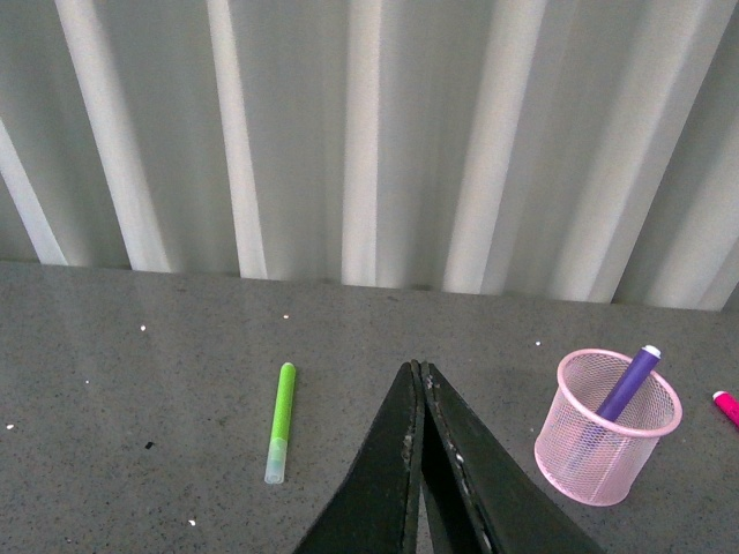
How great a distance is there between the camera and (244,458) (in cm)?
39.7

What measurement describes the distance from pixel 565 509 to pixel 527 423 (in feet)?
0.302

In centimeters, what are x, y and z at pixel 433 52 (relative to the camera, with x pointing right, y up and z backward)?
(7.0, 25.3, -50.1)

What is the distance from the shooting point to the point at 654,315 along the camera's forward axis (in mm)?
628

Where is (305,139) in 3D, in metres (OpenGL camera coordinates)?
(-0.079, 0.180, -0.571)

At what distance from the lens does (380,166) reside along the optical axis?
1.770 ft

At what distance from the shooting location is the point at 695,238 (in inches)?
23.49

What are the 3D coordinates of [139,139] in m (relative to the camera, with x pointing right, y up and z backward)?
(-0.275, 0.173, -0.545)

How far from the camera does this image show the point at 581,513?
371 mm

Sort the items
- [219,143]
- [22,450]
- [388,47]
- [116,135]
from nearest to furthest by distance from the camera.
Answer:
[22,450], [388,47], [116,135], [219,143]

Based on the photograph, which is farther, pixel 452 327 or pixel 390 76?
pixel 452 327

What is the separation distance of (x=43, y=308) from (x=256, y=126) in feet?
1.159

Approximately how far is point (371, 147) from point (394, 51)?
103 millimetres

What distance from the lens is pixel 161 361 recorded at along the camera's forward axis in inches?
19.60

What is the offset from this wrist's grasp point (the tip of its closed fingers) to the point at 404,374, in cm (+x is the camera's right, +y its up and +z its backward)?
(-0.2, 0.3, 1.0)

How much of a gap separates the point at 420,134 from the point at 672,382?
0.404 meters

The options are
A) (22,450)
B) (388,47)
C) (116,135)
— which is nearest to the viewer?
(22,450)

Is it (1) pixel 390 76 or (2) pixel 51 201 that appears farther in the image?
(2) pixel 51 201

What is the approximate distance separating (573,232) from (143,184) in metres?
0.565

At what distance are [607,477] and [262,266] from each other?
18.26 inches

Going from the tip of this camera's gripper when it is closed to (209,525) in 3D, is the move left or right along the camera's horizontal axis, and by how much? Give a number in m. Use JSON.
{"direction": "left", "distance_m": 0.130}

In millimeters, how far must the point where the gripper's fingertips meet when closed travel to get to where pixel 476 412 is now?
386

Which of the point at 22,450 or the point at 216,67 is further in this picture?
the point at 216,67

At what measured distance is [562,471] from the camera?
37.8 cm

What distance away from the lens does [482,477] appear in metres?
0.065

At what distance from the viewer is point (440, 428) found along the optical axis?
2.98 inches

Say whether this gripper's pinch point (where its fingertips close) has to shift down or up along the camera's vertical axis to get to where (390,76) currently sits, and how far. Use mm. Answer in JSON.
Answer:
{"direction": "up", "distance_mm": 242}
